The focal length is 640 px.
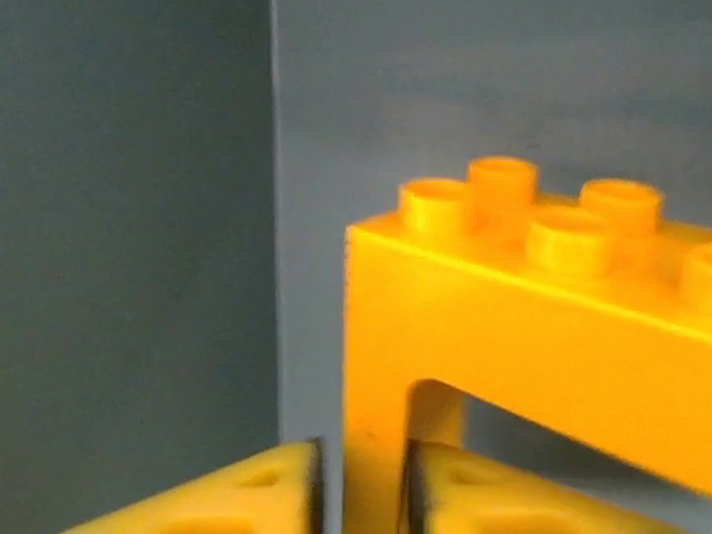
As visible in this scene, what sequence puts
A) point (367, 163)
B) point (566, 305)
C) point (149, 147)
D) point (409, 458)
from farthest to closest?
1. point (367, 163)
2. point (149, 147)
3. point (409, 458)
4. point (566, 305)

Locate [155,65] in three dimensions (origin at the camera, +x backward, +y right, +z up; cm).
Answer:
(-11.9, -3.8, 3.8)

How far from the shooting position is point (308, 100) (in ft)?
0.534

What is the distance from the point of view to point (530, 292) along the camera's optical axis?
6.3 cm

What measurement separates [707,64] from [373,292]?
10.6cm

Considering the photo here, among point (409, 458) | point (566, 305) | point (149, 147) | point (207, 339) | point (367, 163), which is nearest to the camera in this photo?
point (566, 305)

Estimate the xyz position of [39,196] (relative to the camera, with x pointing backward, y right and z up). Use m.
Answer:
(-0.094, -0.047, 0.010)

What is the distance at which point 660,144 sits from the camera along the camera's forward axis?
0.456 feet

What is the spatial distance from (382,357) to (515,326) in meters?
0.019

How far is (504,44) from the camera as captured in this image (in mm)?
147

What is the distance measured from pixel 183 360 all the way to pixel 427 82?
0.086 meters

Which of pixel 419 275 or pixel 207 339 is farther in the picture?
pixel 207 339

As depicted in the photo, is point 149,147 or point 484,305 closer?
point 484,305

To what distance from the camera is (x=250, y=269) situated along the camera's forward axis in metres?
0.154

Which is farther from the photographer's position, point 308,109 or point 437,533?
point 308,109

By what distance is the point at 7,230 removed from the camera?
0.088m

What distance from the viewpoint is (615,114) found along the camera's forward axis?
0.141m

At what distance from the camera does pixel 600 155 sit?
0.143 m

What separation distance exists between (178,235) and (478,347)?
77 millimetres

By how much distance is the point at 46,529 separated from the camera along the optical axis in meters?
0.097

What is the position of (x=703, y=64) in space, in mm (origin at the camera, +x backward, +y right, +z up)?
(-135, 75, 44)

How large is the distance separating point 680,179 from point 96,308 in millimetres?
121

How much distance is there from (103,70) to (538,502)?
9.2 centimetres
